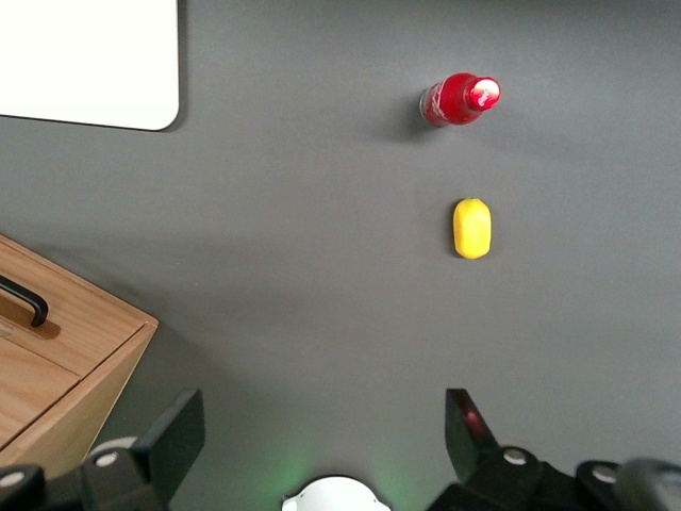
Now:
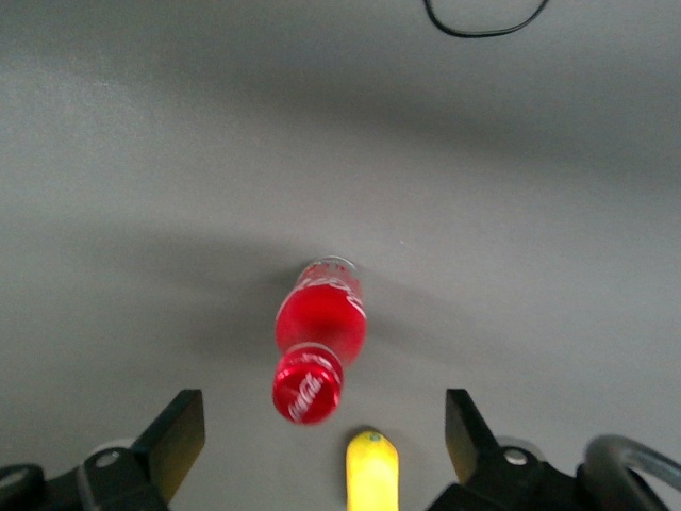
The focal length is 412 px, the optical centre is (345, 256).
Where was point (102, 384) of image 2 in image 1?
[296, 182]
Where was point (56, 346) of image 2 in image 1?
[267, 158]
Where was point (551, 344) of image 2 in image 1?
[578, 133]
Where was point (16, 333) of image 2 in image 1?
[242, 152]
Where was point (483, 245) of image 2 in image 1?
[535, 69]
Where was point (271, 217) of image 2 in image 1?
[403, 60]
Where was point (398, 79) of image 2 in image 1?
out of view
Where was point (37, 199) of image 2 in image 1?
[253, 59]
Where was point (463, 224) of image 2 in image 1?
[522, 55]
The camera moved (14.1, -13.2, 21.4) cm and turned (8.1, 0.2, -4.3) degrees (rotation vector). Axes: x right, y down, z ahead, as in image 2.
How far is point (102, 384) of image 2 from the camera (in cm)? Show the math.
Match in image 1: (296, 182)
Lens distortion: small
Without the rotation = (296, 182) rotated by (-8.1, -0.2, 4.3) degrees = (299, 238)
Disparity in x = 299 - 102 = 197 px
Pixels from centre = 299 - 345 = -46 px
Depth = (focal length · move right - pixels from centre · move ahead) / disparity = (412 · 14.1 - (-46) · 21.4) / 197 = (5809.2 - (-984.4)) / 197 = 6793.6 / 197 = 34.5 cm
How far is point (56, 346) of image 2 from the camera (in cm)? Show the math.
Match in image 1: (267, 158)
Lens distortion: small
Without the rotation = (267, 158) rotated by (-8.1, -0.2, 4.3) degrees = (273, 212)
Disparity in x = 273 - 56 = 217 px
Pixels from centre = 273 - 345 = -72 px
Depth = (focal length · move right - pixels from centre · move ahead) / disparity = (412 · 14.1 - (-72) · 21.4) / 217 = (5809.2 - (-1540.8)) / 217 = 7350 / 217 = 33.9 cm
